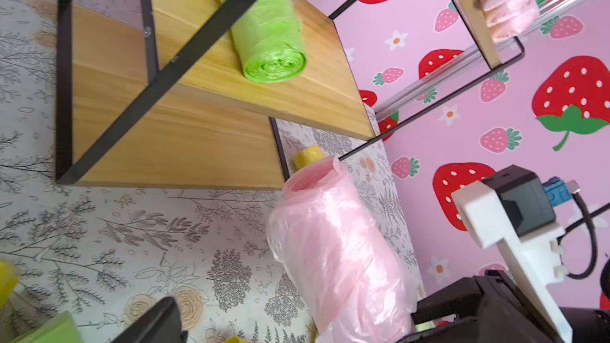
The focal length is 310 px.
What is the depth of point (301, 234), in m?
0.179
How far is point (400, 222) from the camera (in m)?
0.763
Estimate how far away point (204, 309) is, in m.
0.316
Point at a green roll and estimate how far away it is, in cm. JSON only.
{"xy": [268, 42], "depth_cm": 23.6}
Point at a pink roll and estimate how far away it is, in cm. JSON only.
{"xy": [348, 274], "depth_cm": 18.0}
